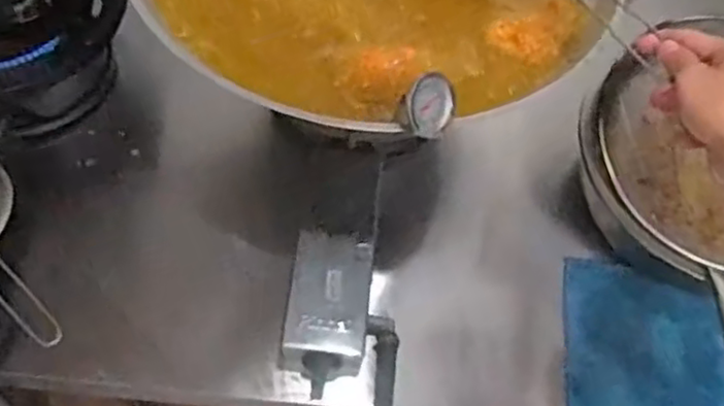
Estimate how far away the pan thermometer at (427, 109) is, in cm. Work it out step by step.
Endpoints: (427, 72), (427, 139)
Physical size ≈ 5.5 cm
Size in pixels = 139 - 72 = 67 px
Focal length ≈ 700 px
Distance = focal length · physical size / size in pixels = 700 · 5.5 / 67 = 57.5 cm
